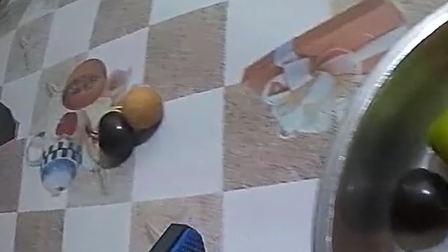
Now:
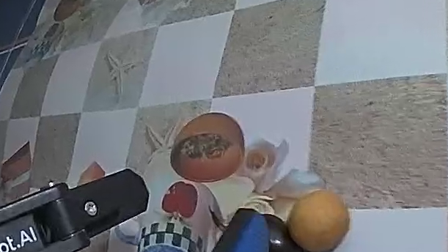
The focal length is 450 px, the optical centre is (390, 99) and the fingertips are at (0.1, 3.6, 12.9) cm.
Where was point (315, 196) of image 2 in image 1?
[137, 89]
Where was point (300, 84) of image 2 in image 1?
[140, 27]
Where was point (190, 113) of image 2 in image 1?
[74, 64]
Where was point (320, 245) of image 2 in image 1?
[142, 123]
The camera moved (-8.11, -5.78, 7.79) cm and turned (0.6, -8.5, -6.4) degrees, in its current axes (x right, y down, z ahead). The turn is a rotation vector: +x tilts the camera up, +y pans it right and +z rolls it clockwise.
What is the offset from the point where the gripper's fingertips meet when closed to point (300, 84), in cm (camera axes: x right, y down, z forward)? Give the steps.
Same point in image 1: (140, 27)
Lens distortion: too large to triangulate
Depth ≈ 22.9 cm
Right of the camera = (x - centre x) * depth / focal length = (300 - 390) * 22.9 / 450 = -4.6 cm
Down from the camera = (y - centre y) * depth / focal length = (84 - 99) * 22.9 / 450 = -0.8 cm
From the fingertips = (right, down, depth) - fingertips = (-4.6, -0.8, 22.9) - (0.1, 3.6, 12.9) = (-4.7, -4.4, 10.0) cm
Between the fingers? no
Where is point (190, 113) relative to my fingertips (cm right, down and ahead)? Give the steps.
Same point in image 1: (74, 64)
Lens distortion: too large to triangulate
Depth ≈ 24.6 cm
Right of the camera ≈ -11.8 cm
Down from the camera ≈ 0.8 cm
From the fingertips = (right, down, depth) - fingertips = (-11.8, 0.8, 24.6) - (0.1, 3.6, 12.9) = (-11.9, -2.8, 11.7) cm
Between the fingers? no
